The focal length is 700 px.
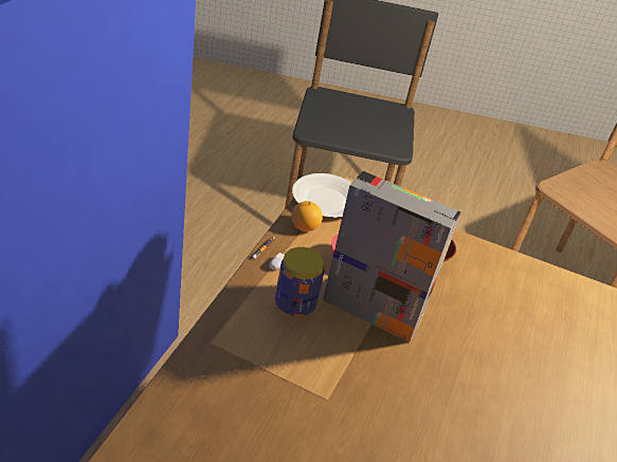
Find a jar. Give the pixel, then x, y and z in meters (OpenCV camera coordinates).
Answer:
(300, 281), at (-0.016, 0.094, 1.298)

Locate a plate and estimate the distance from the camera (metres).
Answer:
[323,192], 1.679 metres

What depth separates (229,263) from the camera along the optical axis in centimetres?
262.2

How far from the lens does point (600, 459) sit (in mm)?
1213

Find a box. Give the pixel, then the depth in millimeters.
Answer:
[388,254], 1263 millimeters

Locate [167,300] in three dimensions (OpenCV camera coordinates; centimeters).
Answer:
(-42.3, 21.0, 211.4)

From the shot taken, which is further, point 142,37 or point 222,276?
point 222,276

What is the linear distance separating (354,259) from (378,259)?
0.05 metres

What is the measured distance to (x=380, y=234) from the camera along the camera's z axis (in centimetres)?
124.9

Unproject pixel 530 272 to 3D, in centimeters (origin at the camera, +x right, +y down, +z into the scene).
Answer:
(49.7, 9.2, 157.5)

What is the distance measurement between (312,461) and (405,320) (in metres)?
0.34

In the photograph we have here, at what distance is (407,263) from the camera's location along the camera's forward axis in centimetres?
125.4

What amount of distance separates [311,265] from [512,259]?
21.40 inches

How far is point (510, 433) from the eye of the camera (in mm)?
1225

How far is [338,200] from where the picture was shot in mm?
1665

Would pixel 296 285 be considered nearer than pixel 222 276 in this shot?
Yes

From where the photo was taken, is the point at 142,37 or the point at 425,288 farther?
the point at 142,37

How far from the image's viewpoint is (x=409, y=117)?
8.982 ft

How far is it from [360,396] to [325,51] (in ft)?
5.82

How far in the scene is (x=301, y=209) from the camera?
152.7 cm
